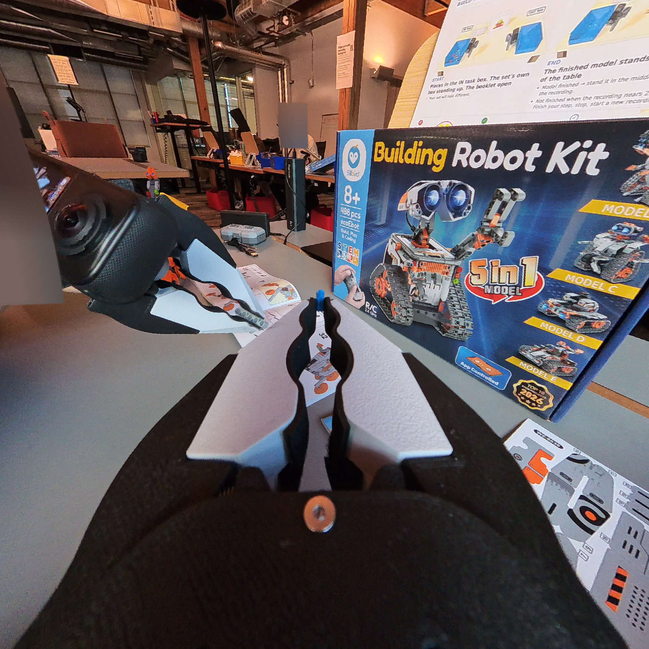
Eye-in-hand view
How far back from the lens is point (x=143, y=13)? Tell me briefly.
Maybe 4.604m.
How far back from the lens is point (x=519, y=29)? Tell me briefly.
Maybe 0.293m.
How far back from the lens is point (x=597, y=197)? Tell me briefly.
Maybe 0.177m.
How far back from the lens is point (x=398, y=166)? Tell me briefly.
Maybe 0.282m.
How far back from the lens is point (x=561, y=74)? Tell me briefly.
Maybe 0.272m.
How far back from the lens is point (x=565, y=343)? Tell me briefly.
Maybe 0.216m.
